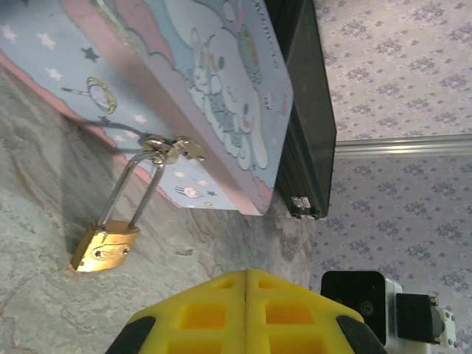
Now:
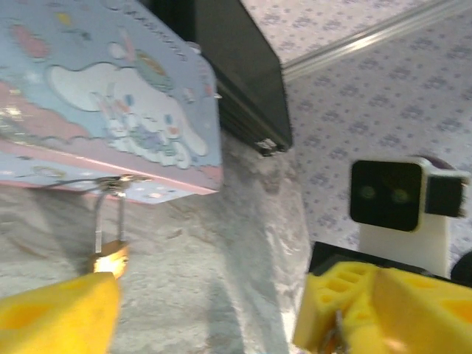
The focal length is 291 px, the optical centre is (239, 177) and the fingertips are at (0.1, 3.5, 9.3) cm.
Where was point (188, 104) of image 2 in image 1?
[265, 108]
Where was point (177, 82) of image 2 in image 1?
[264, 80]
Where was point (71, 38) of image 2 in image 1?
out of view
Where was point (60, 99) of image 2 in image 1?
[163, 7]
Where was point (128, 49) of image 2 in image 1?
[238, 19]
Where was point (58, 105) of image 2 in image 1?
[159, 11]
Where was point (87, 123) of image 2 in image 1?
[176, 51]
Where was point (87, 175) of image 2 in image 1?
[138, 123]
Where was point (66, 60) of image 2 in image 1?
out of view
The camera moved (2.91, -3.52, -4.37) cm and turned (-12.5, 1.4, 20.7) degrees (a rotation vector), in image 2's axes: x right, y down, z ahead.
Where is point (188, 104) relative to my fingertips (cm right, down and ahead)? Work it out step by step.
Match in image 1: (265, 108)
Lens distortion: small
Corrected for the turn = (265, 108) rotated by (12.5, -1.4, -20.7) degrees = (220, 34)
Disparity in y = 34 - 104 = -70 px
Pixels from centre = 34 - 177 = -143 px
Depth = (focal length · move down - pixels from centre · move ahead) / disparity = (291 · (-3.52) - (-143) · (-4.37)) / (-70) = (-1024.32 - 624.91) / (-70) = -1649.23 / (-70) = 23.6 cm
Right of the camera = (x - centre x) · depth / focal length = (188 - 239) · 23.6 / 291 = -4.1 cm
Down from the camera = (y - centre y) · depth / focal length = (104 - 177) · 23.6 / 291 = -5.9 cm
Offset = (right, down, depth) - fingertips = (-4.1, -5.9, 23.6) - (0.1, 3.5, 9.3) = (-4.2, -9.4, 14.3) cm
Between the fingers? no
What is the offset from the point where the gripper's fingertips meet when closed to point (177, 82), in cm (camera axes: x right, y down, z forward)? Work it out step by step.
Match in image 1: (264, 80)
Lens distortion: small
Corrected for the turn = (264, 80) rotated by (12.5, -1.4, -20.7) degrees = (207, 2)
Disparity in y = 2 - 82 = -80 px
Pixels from centre = 2 - 177 = -175 px
Depth = (focal length · move down - pixels from centre · move ahead) / disparity = (291 · (-3.52) - (-175) · (-4.37)) / (-80) = (-1024.32 - 764.75) / (-80) = -1789.07 / (-80) = 22.4 cm
Right of the camera = (x - centre x) · depth / focal length = (177 - 239) · 22.4 / 291 = -4.8 cm
Down from the camera = (y - centre y) · depth / focal length = (82 - 177) · 22.4 / 291 = -7.3 cm
Offset = (right, down, depth) - fingertips = (-4.8, -7.3, 22.4) - (0.1, 3.5, 9.3) = (-4.9, -10.8, 13.1) cm
Between the fingers? no
